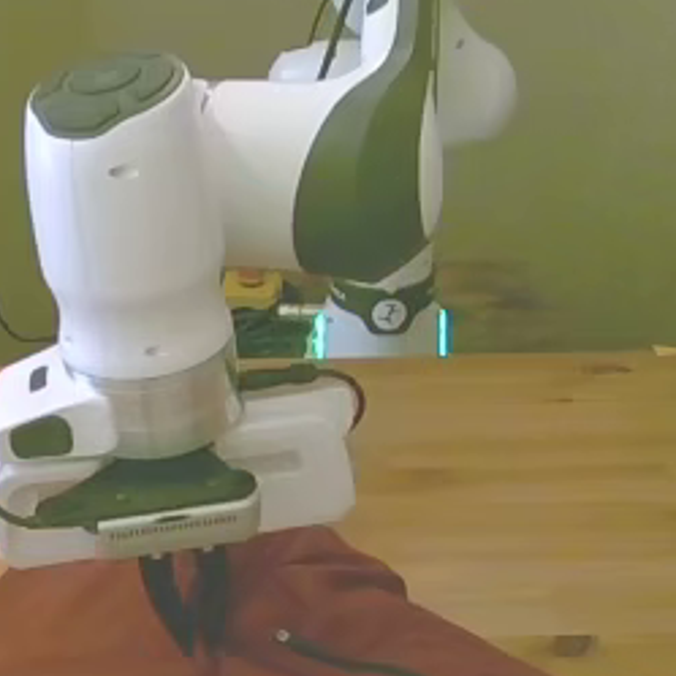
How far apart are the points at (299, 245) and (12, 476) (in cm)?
18.7
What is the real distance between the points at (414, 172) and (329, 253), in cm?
5.5
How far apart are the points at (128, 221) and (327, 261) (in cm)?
11.4
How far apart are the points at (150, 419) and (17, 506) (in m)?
0.102
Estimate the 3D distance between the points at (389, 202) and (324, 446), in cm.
13.5
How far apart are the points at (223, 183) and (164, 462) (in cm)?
14.3
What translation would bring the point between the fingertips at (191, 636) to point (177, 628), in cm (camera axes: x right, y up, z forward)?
-0.8, 0.9, -2.1
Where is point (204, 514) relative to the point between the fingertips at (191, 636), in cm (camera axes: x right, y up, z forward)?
1.0, 8.2, -7.7
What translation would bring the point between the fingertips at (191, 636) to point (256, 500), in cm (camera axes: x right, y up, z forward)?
3.8, 8.9, -7.9
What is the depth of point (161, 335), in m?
0.491
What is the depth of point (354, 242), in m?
0.503
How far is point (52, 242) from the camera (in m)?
0.474
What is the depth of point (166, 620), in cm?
63.2
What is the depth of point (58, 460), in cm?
53.9
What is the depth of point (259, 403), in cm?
56.0
